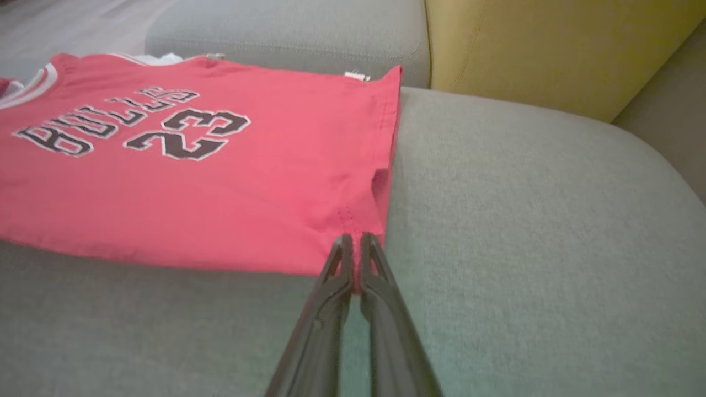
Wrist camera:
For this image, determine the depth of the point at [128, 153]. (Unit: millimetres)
210 millimetres
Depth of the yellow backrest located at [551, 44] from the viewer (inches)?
14.0 inches
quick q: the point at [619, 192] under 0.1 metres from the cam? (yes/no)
no
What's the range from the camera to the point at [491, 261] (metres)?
0.196 metres
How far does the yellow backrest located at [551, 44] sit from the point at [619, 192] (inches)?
9.4 inches
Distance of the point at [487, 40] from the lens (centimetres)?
37.5 centimetres
